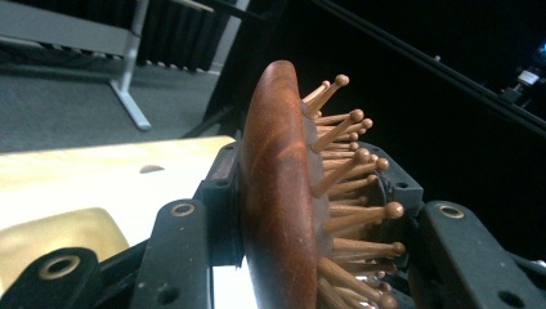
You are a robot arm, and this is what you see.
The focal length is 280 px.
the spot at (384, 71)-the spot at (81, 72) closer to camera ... spot at (384, 71)
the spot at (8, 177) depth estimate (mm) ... 349
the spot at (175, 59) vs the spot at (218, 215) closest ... spot at (218, 215)
